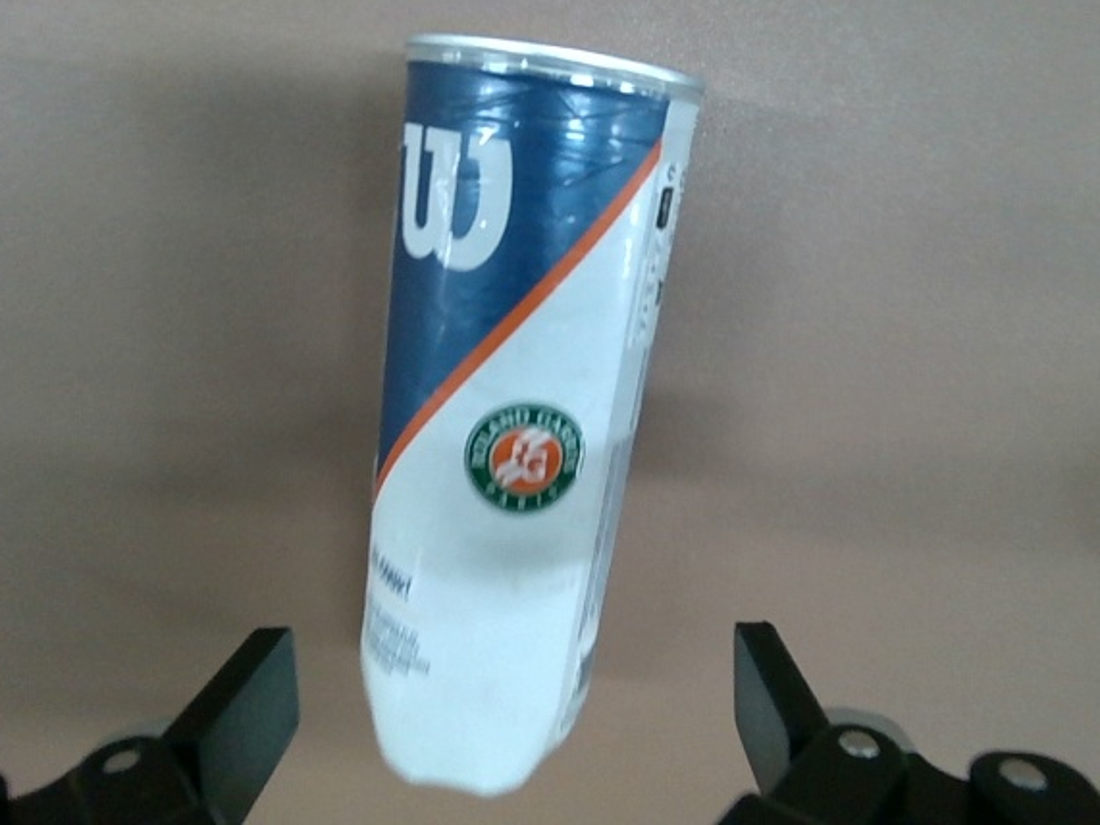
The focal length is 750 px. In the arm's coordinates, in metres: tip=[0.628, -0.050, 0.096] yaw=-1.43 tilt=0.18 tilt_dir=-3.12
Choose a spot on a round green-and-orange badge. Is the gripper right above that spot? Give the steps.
Round green-and-orange badge: at (524, 457)
Where the gripper would land: (524, 559)
Error right in the image ≈ 0.001 m
Error up in the image ≈ 0.029 m
Image right, in the arm's axes = (cos(yaw), sin(yaw)) = (cos(-1.43), sin(-1.43)) = (0.140, -0.990)
Image up, in the arm's axes = (-sin(yaw), cos(yaw)) = (0.990, 0.140)
Move = error right × image right + error up × image up = 0.001 × (0.140, -0.990) + 0.029 × (0.990, 0.140) = (0.029, 0.003) m
Goal = tip + move = (0.628, -0.050) + (0.029, 0.003) = (0.657, -0.047) m
Distance to move = √(0.029² + 0.003²) = 0.029 m
Lined up (within 0.02 m)? 0.029 ≥ 0.02, so no
